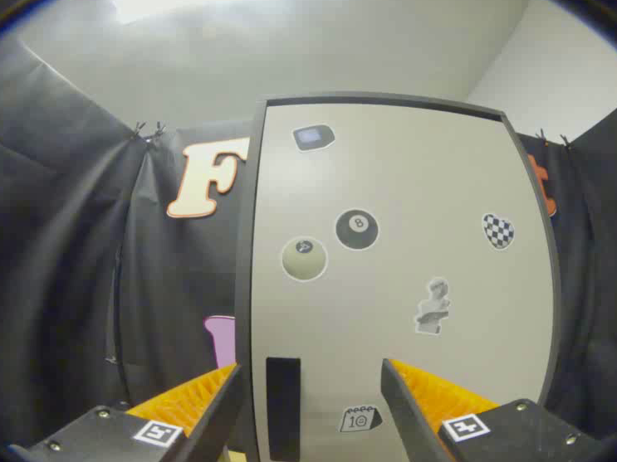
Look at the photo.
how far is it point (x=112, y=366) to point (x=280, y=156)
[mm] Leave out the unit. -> 932
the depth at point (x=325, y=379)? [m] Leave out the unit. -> 0.216
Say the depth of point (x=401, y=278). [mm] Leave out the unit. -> 246
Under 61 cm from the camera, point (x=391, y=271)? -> yes
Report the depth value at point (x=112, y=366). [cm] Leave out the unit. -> 62.7
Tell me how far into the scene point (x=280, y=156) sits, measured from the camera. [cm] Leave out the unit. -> 30.9
